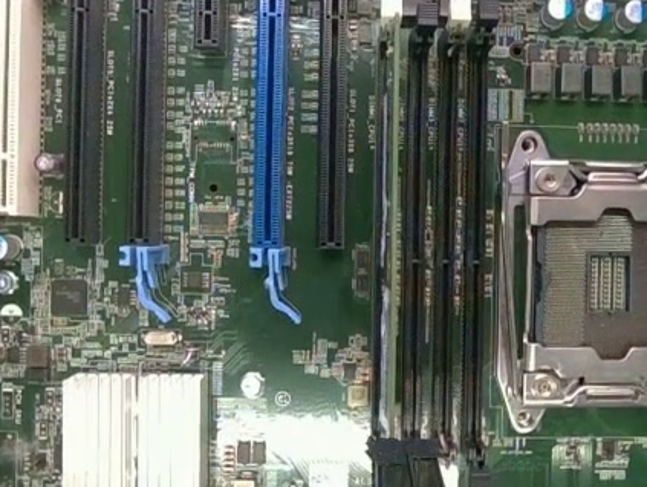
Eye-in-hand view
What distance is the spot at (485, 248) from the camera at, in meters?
0.205 m
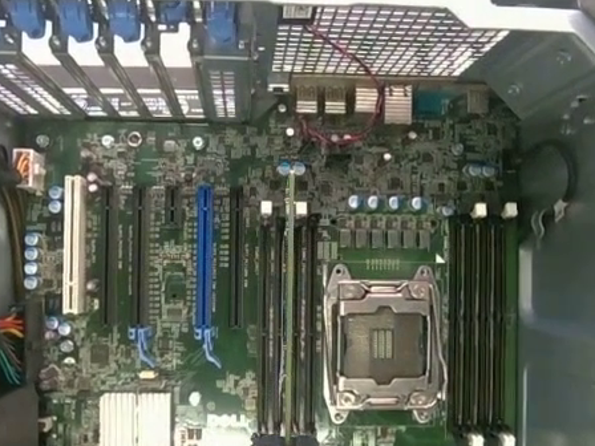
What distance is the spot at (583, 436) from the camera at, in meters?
0.282 m
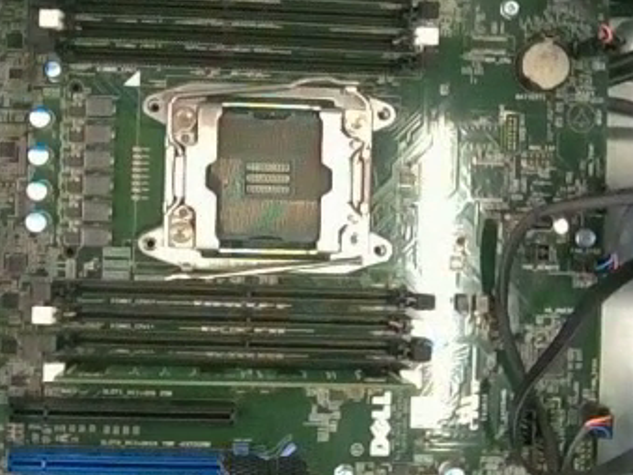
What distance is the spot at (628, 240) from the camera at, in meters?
0.337 m
